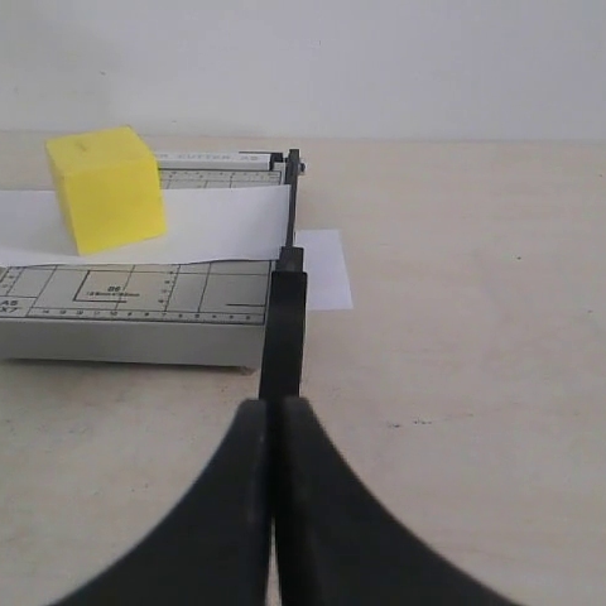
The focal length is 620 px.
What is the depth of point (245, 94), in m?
0.652
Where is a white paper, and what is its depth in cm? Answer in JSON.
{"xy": [327, 287], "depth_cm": 45.1}
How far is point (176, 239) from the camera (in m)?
0.436
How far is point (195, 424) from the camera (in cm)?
34.8
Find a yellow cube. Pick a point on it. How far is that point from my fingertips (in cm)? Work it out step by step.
Where the fingertips would meet: pixel (274, 441), depth: about 12.0 cm
Yellow cube: pixel (106, 179), depth: about 40.0 cm
Forward = object depth - fingertip depth = 40.0 - 12.0 = 28.0 cm
Right of the fingertips: about -10.9 cm
Down from the fingertips: about -9.4 cm
Straight-line distance = sqrt(forward^2 + right^2 + down^2) = sqrt(28.0^2 + (-10.9)^2 + (-9.4)^2) = 31.5 cm
